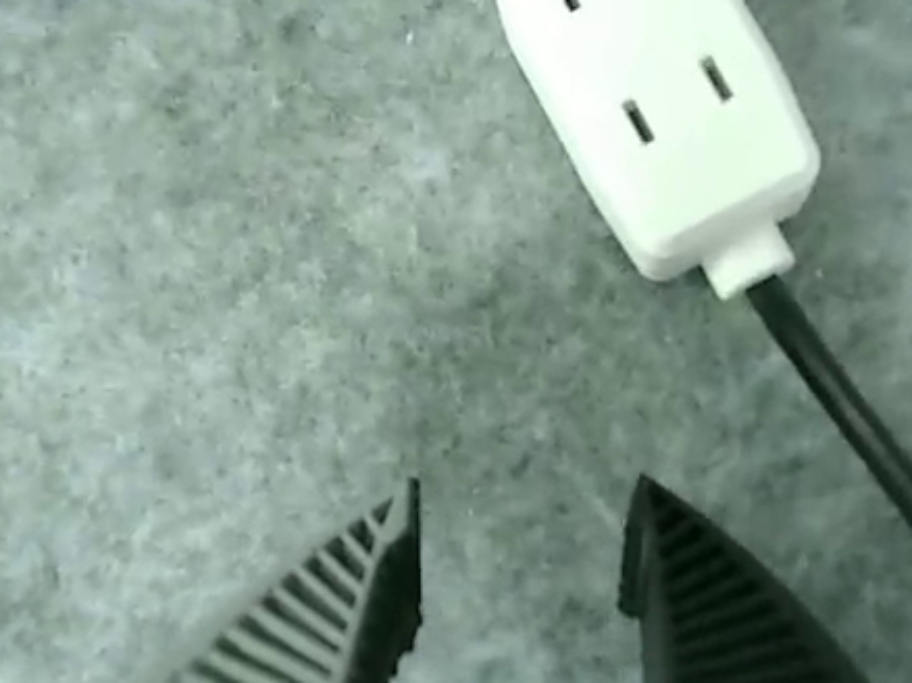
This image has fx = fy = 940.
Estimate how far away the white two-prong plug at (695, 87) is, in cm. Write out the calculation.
Actual size ≈ 3.1 cm
Edge pixels: (571, 156), (770, 46)
Size in pixels = √((770 − 571)² + (156 − 46)²) = 227 px
Distance = focal length × actual size ÷ size in pixels = 940 × 3.1 ÷ 227 = 12.8 cm
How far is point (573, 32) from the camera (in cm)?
13.5
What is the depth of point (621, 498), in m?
0.146
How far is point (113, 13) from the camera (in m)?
0.168
